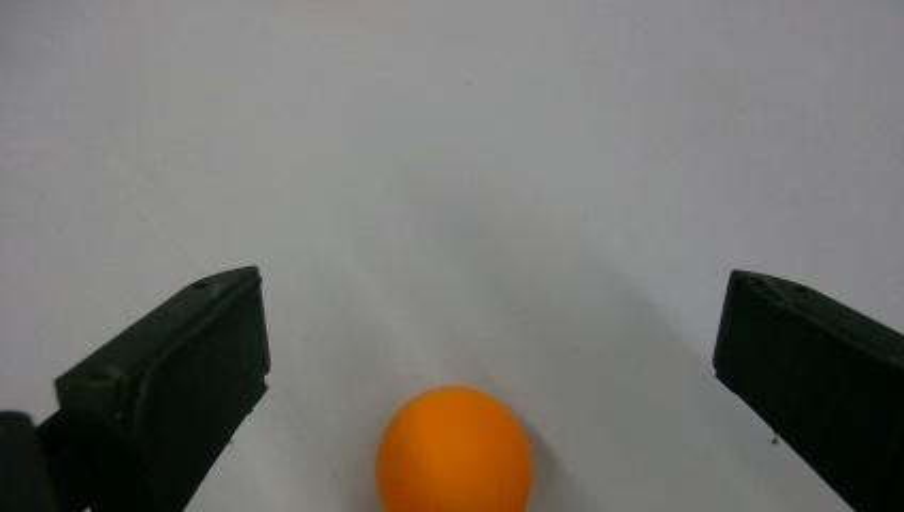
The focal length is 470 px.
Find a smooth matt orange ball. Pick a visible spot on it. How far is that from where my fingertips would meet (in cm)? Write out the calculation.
Where the fingertips would meet: at (487, 282), depth ≈ 11.2 cm
Smooth matt orange ball: at (455, 451), depth ≈ 10.6 cm
Forward = object depth - fingertip depth = 10.6 - 11.2 = -0.6 cm
Right of the fingertips ≈ -0.8 cm
Down from the fingertips ≈ 3.8 cm
Total distance = √(forward² + right² + down²) = √((-0.6)² + (-0.8)² + 3.8²) = 3.9 cm
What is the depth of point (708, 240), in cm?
17.7
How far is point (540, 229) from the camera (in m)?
0.176
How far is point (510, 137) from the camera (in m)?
0.196
